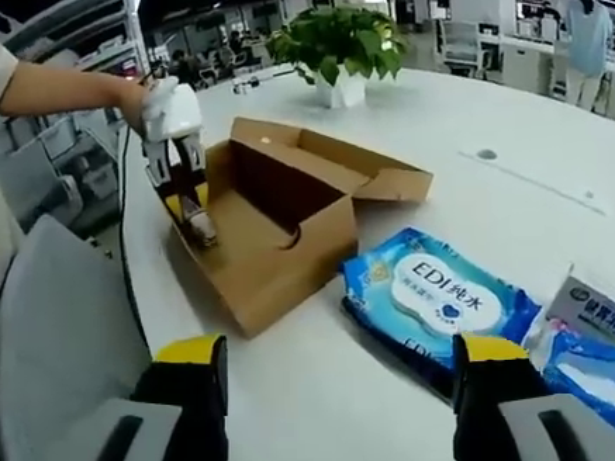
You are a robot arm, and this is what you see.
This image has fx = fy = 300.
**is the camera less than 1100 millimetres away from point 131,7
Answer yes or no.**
No

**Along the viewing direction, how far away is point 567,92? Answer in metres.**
1.57

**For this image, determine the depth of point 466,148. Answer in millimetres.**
487

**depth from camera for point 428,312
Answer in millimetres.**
222

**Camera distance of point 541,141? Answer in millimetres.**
464

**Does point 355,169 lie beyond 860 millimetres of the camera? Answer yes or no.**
No

